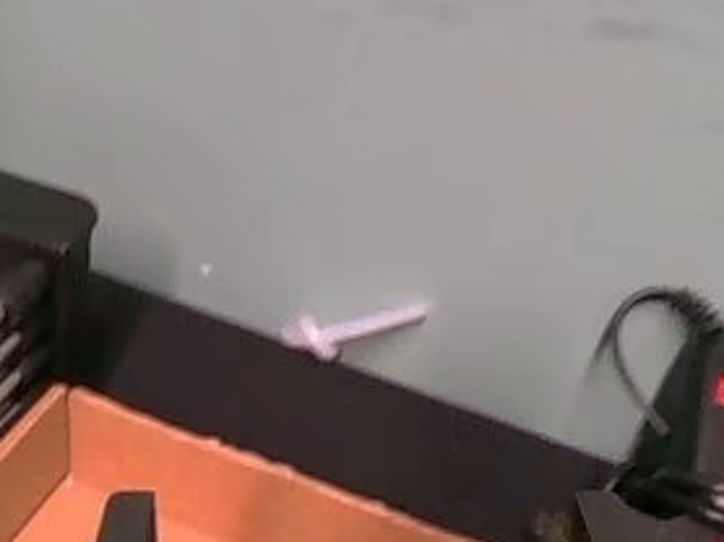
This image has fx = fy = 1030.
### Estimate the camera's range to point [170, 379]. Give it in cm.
Approximately 41.7 centimetres.

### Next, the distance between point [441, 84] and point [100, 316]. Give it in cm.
Approximately 18.3 centimetres.

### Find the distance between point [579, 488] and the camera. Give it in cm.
Approximately 39.8 centimetres.

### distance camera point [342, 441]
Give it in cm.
Approximately 40.1 centimetres.

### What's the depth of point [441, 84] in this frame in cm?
Approximately 36.8 centimetres.

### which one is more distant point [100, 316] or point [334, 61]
Point [100, 316].

